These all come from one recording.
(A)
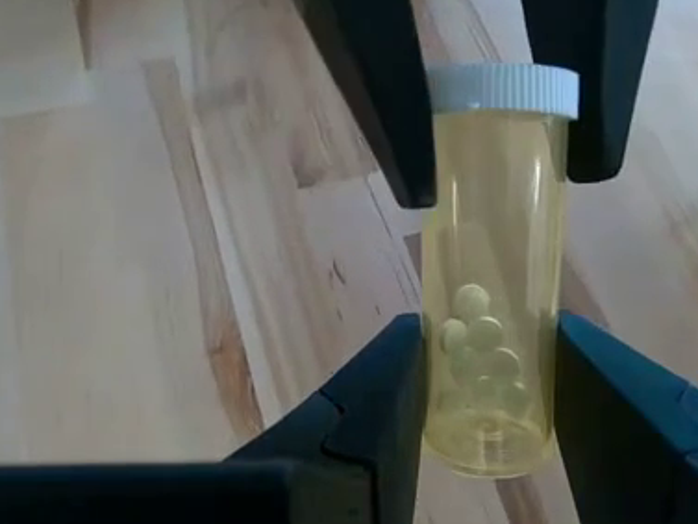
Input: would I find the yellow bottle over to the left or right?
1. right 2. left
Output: 1
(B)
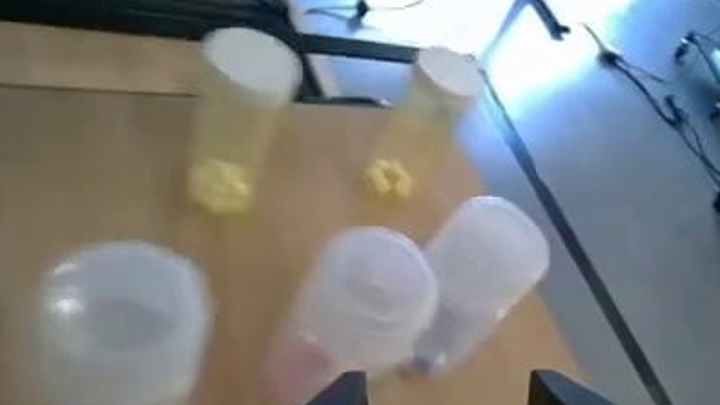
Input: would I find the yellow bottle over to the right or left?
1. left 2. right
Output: 1
